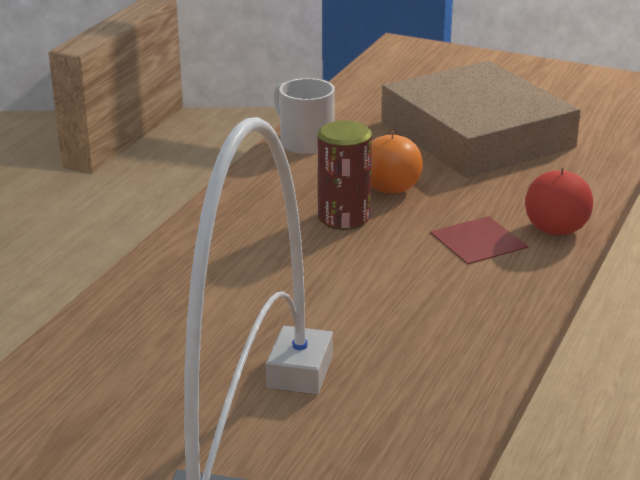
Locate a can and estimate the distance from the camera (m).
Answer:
[344, 174], 1.545 m

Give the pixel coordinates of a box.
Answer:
[479, 117]

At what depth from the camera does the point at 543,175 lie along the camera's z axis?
155.7 cm

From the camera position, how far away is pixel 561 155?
5.801ft

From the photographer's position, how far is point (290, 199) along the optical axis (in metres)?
1.178

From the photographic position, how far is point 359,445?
1.220m

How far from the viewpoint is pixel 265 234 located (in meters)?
1.578

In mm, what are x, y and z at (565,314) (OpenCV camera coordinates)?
(271, 82, 1418)

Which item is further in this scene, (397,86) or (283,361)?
(397,86)

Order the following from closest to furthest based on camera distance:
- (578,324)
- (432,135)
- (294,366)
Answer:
(294,366) < (432,135) < (578,324)

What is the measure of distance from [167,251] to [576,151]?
1.983 ft

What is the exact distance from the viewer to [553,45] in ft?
13.341

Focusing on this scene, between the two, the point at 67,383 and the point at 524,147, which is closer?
the point at 67,383

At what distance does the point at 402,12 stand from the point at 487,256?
195.1 cm

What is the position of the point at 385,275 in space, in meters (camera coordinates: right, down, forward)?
(0.076, 0.041, 1.492)

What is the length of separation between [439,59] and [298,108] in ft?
1.373

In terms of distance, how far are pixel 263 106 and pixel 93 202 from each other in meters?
0.795

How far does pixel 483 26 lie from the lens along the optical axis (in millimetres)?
4028

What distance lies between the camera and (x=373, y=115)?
188.8cm
